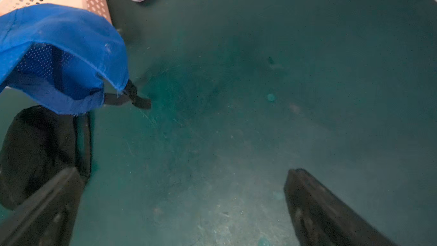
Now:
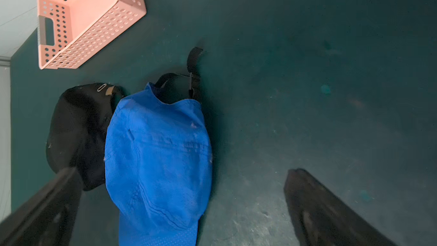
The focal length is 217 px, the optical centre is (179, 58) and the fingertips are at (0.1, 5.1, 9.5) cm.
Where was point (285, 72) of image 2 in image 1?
[239, 84]
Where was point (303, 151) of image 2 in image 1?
[256, 152]
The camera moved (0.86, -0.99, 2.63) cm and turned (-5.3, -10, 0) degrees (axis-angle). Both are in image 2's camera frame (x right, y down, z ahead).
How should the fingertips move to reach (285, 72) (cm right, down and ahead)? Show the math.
Same point in image 1: (239, 84)
Lens distortion: small
Without the rotation = (239, 84) rotated by (5.3, 10, 0) degrees = (282, 65)
Shift in y = 65 - 72 = -7 px, too small to triangulate
Depth ≈ 27.9 cm
Right of the camera ≈ 13.7 cm
Down from the camera ≈ 1.6 cm
Offset = (right, down, depth) - fingertips = (13.7, 1.6, 27.9) - (0.1, 5.1, 9.5) = (13.6, -3.5, 18.4) cm
Between the fingers? no
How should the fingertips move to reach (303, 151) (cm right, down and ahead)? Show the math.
Same point in image 1: (256, 152)
Lens distortion: small
Without the rotation = (256, 152) rotated by (5.3, 10, 0) degrees = (298, 135)
Shift in y = 135 - 151 = -16 px
Pixels from centre = 135 - 58 = 77 px
Depth = (focal length · move down - pixels from centre · move ahead) / shift = (217 · (-0.99) - 77 · 2.63) / (-16) = (-214.83 - 202.51) / (-16) = -417.34 / (-16) = 26.1 cm
Right of the camera ≈ 15.0 cm
Down from the camera ≈ 10.5 cm
Offset = (right, down, depth) - fingertips = (15.0, 10.5, 26.1) - (0.1, 5.1, 9.5) = (14.9, 5.4, 16.6) cm
Between the fingers? no
